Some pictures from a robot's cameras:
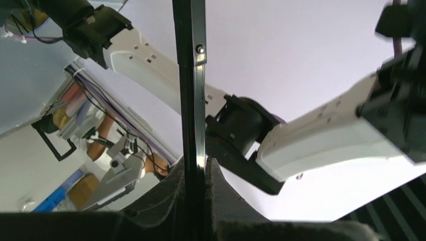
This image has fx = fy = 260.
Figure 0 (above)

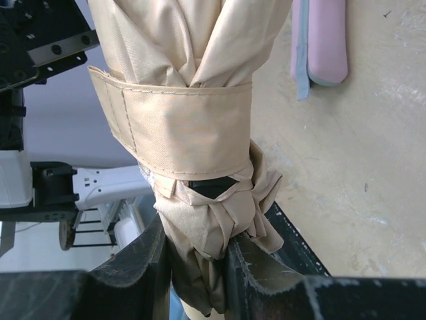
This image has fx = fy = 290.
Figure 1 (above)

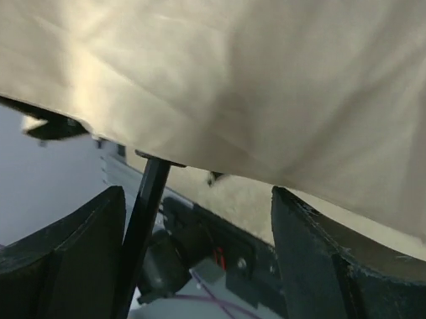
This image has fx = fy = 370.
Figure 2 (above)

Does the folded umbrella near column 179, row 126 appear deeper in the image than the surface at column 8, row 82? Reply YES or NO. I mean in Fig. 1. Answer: NO
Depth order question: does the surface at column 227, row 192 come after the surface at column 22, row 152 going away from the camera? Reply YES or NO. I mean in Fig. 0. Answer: NO
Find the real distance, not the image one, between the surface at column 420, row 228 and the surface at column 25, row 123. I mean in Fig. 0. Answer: Approx. 239.3 centimeters
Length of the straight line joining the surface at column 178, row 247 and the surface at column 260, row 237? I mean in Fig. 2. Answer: Approx. 12.3 centimeters
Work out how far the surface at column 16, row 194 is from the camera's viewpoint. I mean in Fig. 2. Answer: Approx. 65.2 centimeters
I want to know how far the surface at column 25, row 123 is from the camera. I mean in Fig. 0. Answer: Approx. 82.9 centimeters
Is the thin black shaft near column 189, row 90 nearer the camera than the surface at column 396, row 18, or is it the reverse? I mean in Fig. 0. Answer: The thin black shaft near column 189, row 90
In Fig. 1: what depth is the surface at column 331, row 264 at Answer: Approx. 47.6 centimeters
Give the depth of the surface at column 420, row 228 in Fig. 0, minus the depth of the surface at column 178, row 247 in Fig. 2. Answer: 127.3 centimeters
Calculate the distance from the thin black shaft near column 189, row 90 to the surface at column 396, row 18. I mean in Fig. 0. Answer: Approx. 16.2 centimeters
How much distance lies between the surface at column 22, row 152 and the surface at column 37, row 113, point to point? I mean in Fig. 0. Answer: Approx. 182.5 centimeters
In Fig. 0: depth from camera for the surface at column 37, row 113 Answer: Approx. 84.6 centimeters
